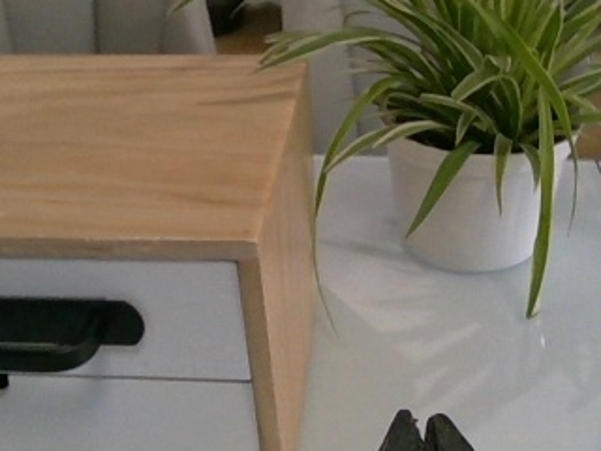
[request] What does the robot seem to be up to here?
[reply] Possibly opening or closing a drawer.
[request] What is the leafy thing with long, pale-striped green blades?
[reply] It looks like a spider plant in a pot.
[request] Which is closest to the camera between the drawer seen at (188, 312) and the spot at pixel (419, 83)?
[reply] The closer one is the drawer seen at (188, 312).
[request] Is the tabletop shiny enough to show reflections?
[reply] Yes, it is.
